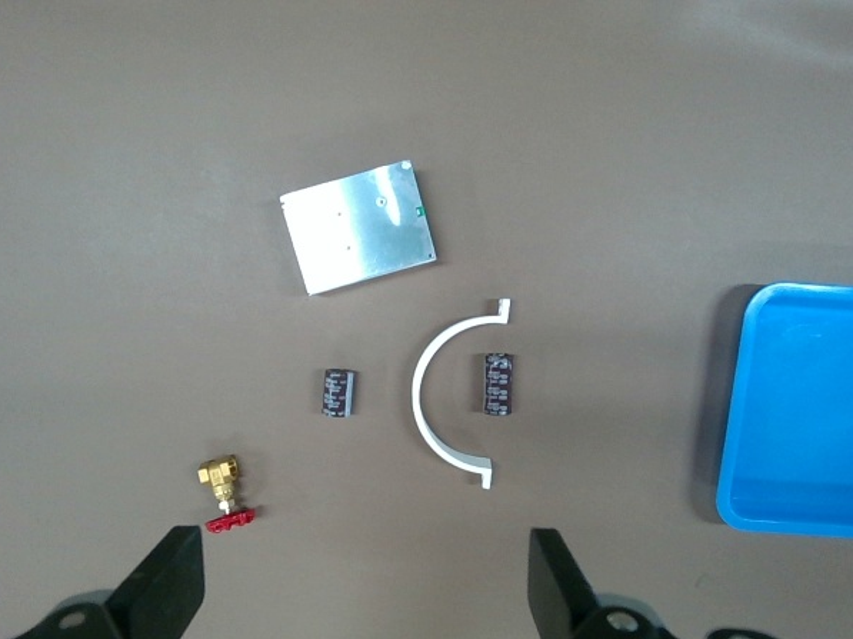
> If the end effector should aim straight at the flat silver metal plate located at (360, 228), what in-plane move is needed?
Left 0.028 m / up 0.146 m
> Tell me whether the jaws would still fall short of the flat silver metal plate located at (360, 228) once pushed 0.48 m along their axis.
Nope
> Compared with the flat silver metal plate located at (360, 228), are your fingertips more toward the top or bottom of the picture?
Bottom
